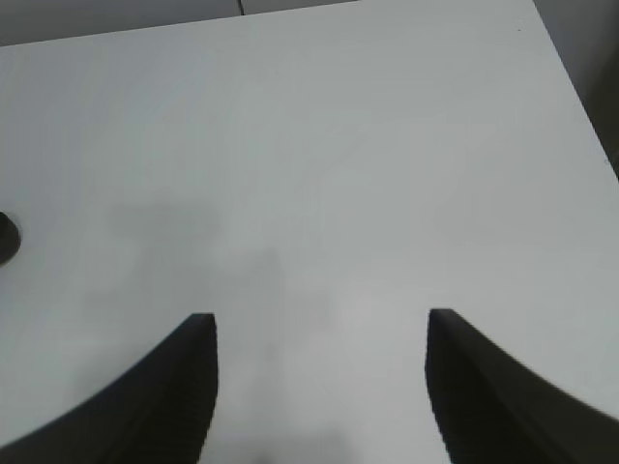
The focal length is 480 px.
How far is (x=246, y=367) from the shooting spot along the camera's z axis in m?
0.344

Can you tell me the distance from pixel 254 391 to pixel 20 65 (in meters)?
0.482

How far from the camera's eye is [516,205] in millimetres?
401

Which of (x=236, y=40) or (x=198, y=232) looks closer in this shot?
(x=198, y=232)

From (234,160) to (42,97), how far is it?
0.246 m

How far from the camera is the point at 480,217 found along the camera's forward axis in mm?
398

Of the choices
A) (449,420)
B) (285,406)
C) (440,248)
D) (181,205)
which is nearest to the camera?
(449,420)

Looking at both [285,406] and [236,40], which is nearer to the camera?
[285,406]

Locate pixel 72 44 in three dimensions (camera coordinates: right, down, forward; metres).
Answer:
(-0.283, -0.203, 0.582)

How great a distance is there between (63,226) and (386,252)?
0.282 m

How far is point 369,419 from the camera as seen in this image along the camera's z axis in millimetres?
319

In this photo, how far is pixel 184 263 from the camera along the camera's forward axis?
39.8 centimetres

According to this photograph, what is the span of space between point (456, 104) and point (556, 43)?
13.27 inches

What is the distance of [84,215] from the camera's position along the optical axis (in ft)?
1.426

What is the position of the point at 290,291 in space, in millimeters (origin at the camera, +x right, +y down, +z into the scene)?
(-15, 59, 376)

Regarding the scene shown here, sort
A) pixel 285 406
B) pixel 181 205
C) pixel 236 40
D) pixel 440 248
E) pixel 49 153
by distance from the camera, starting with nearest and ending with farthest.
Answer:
pixel 285 406 → pixel 440 248 → pixel 181 205 → pixel 49 153 → pixel 236 40

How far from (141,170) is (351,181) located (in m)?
0.199

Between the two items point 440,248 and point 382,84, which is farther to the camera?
point 382,84

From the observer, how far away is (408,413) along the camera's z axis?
0.319 meters

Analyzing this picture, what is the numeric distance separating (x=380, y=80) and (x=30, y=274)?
0.367 meters

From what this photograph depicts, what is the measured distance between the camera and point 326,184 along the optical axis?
431 mm

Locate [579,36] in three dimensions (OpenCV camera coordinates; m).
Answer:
(0.378, -0.251, 0.684)

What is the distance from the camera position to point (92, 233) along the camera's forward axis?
0.422m
